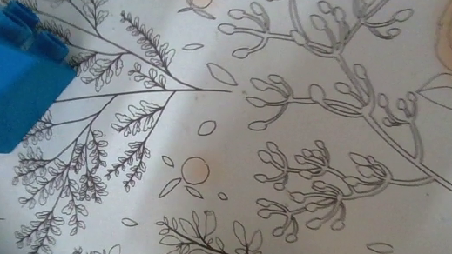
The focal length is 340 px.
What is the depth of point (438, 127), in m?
0.094
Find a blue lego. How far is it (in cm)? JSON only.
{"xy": [13, 73], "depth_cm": 9.4}
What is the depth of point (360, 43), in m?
0.098
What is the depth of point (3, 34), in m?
0.089
